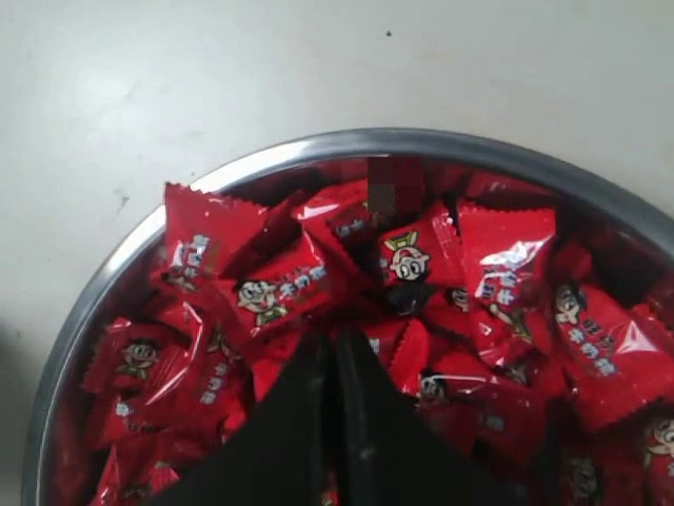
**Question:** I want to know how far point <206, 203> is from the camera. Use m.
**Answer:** 0.151 m

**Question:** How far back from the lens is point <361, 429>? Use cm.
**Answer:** 7.8 cm

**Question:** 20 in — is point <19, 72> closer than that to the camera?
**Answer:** yes

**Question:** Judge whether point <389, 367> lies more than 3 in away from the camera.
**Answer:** yes

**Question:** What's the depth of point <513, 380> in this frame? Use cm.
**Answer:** 14.2 cm

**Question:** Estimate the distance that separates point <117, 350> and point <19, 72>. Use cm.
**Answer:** 14.4 cm

